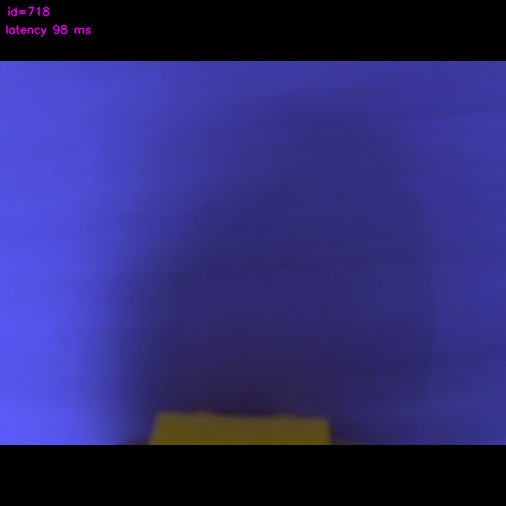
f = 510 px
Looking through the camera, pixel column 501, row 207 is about 7 cm away.
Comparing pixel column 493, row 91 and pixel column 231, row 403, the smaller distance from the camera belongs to pixel column 493, row 91.
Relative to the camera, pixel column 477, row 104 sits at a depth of 7 cm.
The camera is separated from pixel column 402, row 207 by 8 cm.
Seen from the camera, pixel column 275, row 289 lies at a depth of 8 cm.
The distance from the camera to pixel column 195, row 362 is 9 cm.
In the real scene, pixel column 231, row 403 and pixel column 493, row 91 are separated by 7 cm, point to point.
